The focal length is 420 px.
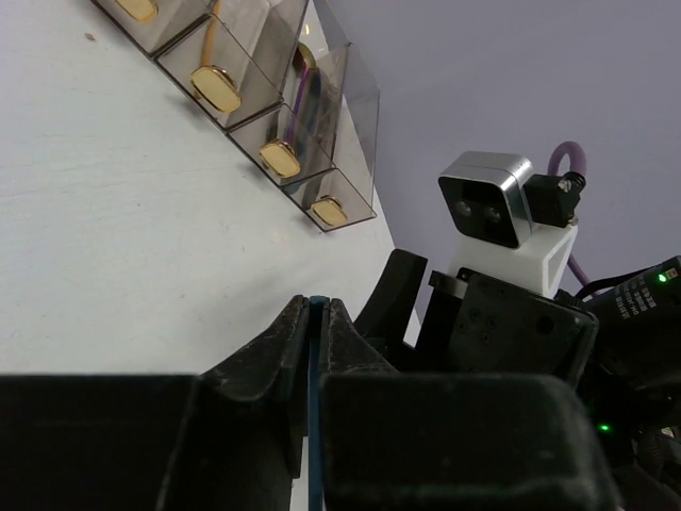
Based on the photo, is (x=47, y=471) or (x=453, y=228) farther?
(x=453, y=228)

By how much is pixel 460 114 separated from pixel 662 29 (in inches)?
9.45

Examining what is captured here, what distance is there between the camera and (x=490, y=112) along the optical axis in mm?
586

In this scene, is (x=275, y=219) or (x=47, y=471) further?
(x=275, y=219)

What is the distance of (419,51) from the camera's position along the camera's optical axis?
603 mm

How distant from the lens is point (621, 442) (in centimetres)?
23.4

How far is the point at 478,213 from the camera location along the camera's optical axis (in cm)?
20.1

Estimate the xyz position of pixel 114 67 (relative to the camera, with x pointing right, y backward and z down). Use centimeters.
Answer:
(-14.9, -28.3, -13.1)

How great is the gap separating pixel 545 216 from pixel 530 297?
40 millimetres

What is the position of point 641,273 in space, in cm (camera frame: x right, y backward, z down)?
(17.3, -23.2, 0.8)

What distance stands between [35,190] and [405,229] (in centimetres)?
54.0

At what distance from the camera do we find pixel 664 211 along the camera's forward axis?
53.3cm

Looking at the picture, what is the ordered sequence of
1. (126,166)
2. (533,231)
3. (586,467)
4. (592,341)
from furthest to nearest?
(126,166), (533,231), (592,341), (586,467)

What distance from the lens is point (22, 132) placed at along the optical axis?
0.736 feet

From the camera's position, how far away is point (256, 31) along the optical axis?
44.1 centimetres

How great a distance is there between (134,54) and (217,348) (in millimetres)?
222

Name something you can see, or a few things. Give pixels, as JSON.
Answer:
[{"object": "stick", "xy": [315, 319]}]

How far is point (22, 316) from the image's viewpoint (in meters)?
0.20
